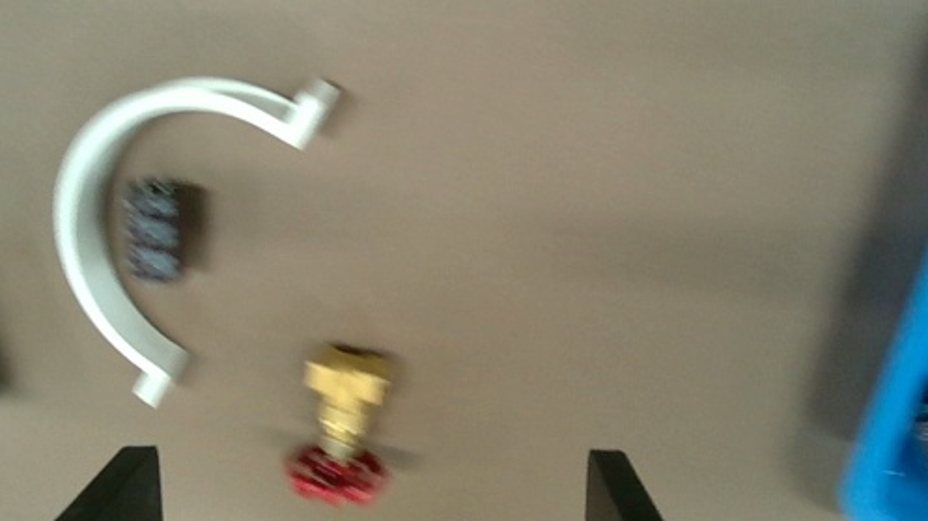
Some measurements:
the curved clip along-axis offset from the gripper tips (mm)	159
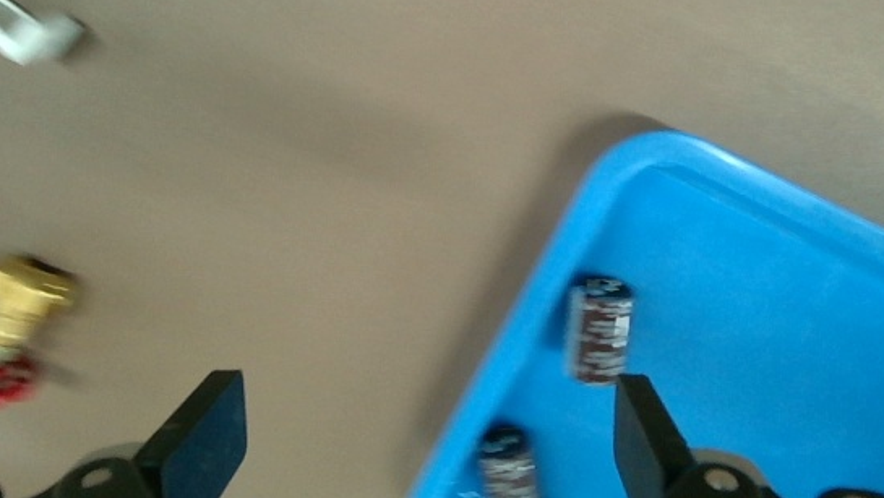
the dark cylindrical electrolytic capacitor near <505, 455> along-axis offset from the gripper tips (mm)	147
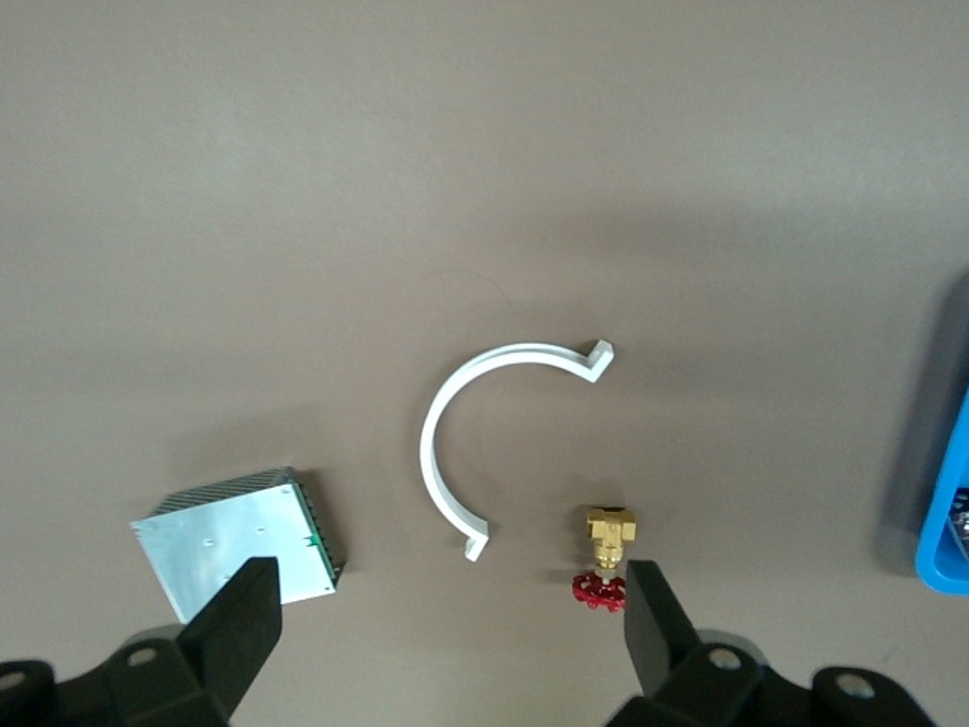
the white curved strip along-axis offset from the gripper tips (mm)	256
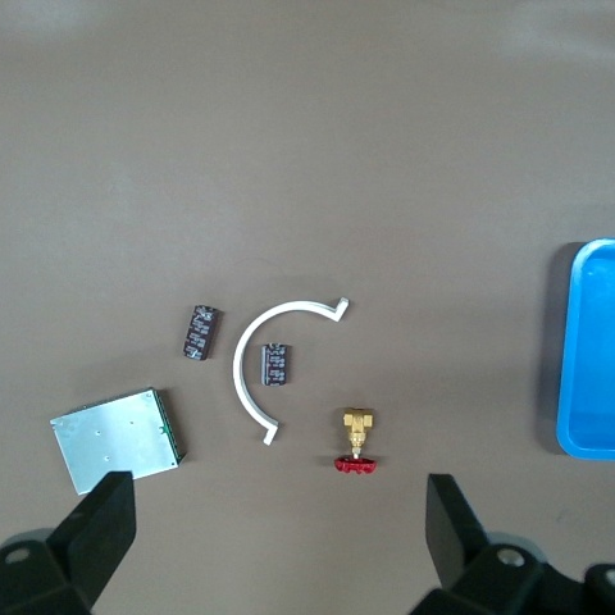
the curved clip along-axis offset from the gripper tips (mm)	426
